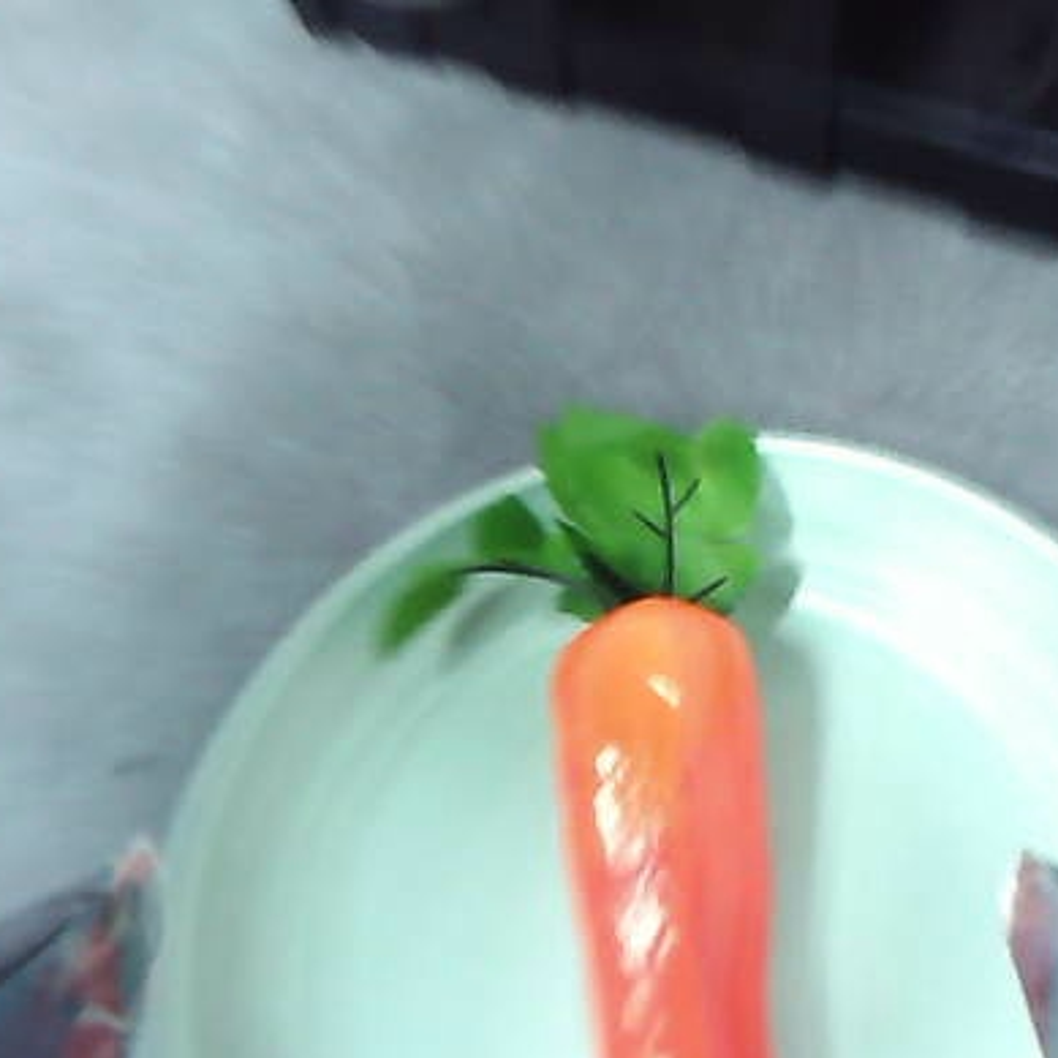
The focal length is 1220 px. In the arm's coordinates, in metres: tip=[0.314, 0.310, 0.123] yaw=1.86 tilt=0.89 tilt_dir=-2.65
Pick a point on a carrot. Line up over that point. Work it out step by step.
Carrot: at (667, 871)
Where the gripper would land: (704, 1034)
Error right in the picture ≈ -0.005 m
Error up in the picture ≈ 0.026 m
Picture right, in the arm's axes = (cos(yaw), sin(yaw)) = (cos(1.86), sin(1.86)) = (-0.285, 0.958)
Picture up, in the arm's axes = (-sin(yaw), cos(yaw)) = (-0.958, -0.285)
Move = error right × picture right + error up × picture up = -0.005 × (-0.285, 0.958) + 0.026 × (-0.958, -0.285) = (-0.023, -0.012) m
New position = tip + move = (0.314, 0.310) + (-0.023, -0.012) = (0.291, 0.298) m
Length of the move = √((-0.023)² + (-0.012)²) = 0.026 m
Lined up before the move (within 0.02 m)? 0.026 ≥ 0.02, so no
